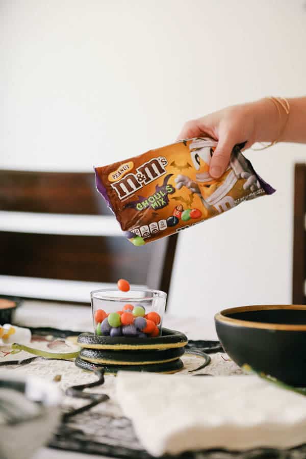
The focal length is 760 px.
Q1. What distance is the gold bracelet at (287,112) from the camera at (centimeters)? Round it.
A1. 100

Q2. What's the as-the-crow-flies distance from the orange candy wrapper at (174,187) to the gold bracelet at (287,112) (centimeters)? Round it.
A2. 26

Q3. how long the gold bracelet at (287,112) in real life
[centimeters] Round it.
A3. 7

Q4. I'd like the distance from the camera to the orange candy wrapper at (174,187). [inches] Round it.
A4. 32

